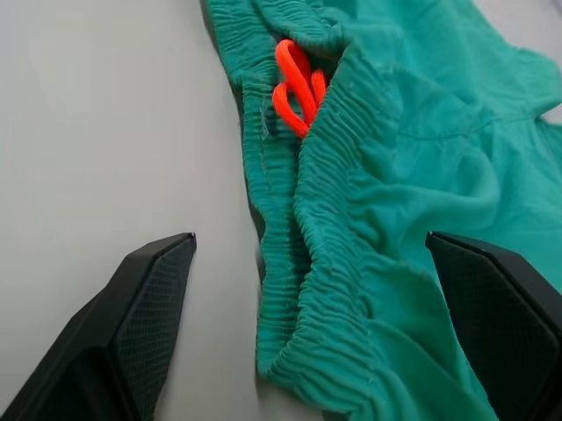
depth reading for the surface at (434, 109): 14.4 centimeters
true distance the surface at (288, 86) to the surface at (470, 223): 8.1 centimeters
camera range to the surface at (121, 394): 6.1 centimeters
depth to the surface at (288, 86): 10.9 centimeters
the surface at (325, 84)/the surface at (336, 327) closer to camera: The surface at (336, 327)
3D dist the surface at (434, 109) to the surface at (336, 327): 10.6 centimeters
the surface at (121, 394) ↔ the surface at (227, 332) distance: 3.9 centimeters
